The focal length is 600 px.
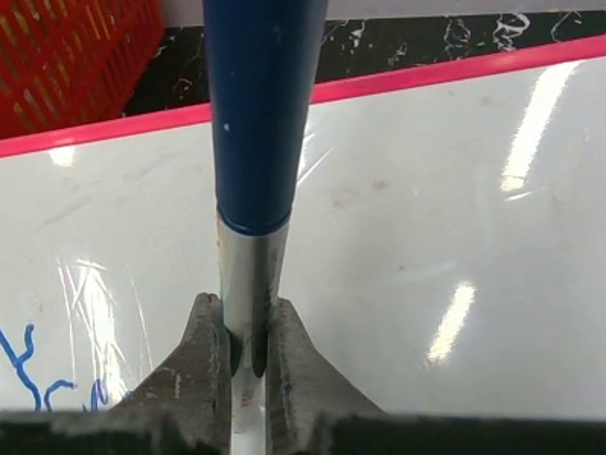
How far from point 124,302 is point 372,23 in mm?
447

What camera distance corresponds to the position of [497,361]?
17.5 cm

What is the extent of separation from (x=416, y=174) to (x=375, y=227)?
0.80 inches

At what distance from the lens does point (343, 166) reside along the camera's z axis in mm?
187

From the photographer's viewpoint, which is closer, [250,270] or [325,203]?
[250,270]

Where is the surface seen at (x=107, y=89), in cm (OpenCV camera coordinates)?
(-17.0, -12.0, 50.7)

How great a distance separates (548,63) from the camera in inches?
7.03

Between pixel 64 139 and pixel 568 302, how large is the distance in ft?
0.538

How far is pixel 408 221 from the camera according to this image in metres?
0.184

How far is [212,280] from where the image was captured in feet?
0.625

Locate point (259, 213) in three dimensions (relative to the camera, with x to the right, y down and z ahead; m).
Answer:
(-0.006, -0.002, 0.079)

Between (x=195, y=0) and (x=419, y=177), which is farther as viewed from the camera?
(x=195, y=0)

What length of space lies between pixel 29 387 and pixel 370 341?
115 mm

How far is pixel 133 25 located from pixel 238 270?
20.10 inches

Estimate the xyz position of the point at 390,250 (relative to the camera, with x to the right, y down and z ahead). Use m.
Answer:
(0.026, 0.007, 0.184)

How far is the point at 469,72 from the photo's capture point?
18.2cm

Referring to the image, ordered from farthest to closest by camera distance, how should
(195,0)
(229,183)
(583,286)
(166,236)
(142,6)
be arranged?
(195,0)
(142,6)
(166,236)
(583,286)
(229,183)

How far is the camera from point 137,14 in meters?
0.547

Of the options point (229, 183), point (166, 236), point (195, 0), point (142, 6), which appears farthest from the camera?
point (195, 0)

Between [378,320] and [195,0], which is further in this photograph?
[195,0]

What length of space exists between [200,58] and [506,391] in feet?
1.592

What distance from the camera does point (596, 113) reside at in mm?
176

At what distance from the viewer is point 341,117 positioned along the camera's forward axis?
0.612ft
